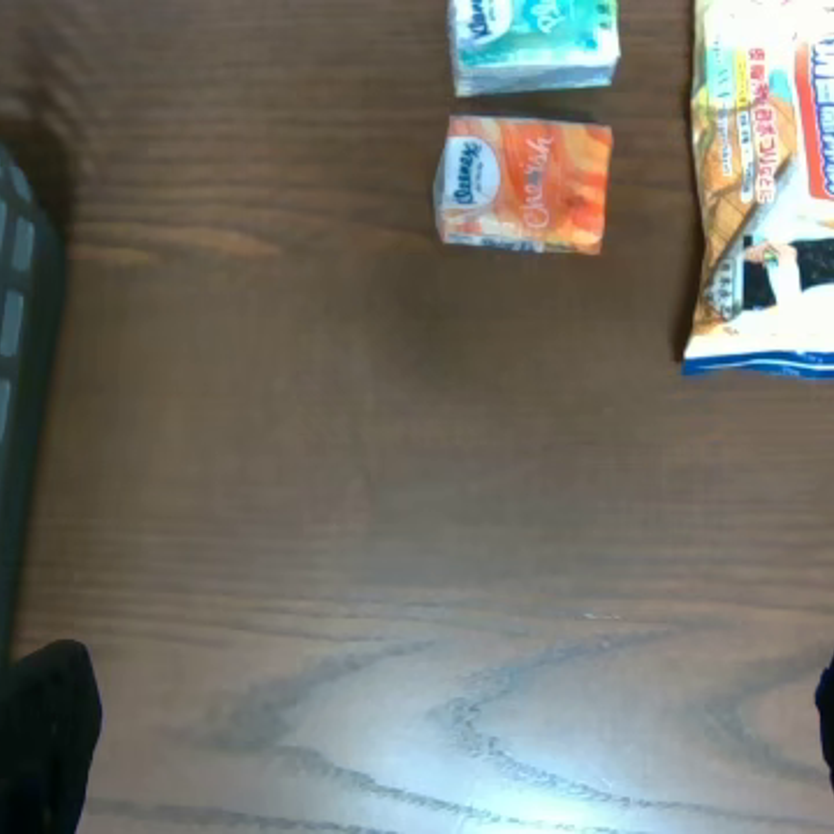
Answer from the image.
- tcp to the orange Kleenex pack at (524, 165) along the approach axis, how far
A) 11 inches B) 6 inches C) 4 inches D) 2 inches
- A
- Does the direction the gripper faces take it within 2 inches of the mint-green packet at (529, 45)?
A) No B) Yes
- A
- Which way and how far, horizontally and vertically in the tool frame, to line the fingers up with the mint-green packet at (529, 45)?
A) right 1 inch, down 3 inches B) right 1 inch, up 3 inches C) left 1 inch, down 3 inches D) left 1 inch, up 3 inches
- B
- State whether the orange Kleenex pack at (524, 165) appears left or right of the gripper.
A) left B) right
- B
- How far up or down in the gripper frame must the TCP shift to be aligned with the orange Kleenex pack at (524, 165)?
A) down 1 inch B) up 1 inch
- B
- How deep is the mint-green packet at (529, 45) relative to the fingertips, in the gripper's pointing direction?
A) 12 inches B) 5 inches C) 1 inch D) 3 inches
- A
